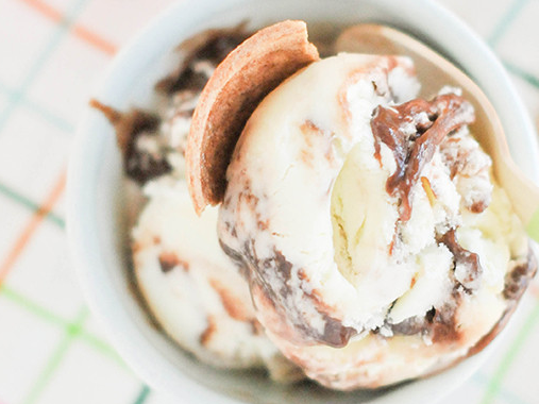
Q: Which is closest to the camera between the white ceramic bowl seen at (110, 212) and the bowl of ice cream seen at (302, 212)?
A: The bowl of ice cream.
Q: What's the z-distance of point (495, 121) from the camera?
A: Approximately 33.1 cm.
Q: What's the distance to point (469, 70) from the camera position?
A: Approximately 33.6 cm.
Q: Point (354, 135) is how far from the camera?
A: Approximately 30.4 cm.
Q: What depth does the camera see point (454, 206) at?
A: Approximately 31.2 cm.
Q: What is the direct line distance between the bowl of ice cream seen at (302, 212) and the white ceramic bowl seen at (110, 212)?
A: Approximately 6.8 cm.
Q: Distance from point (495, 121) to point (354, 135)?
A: Approximately 4.3 cm.
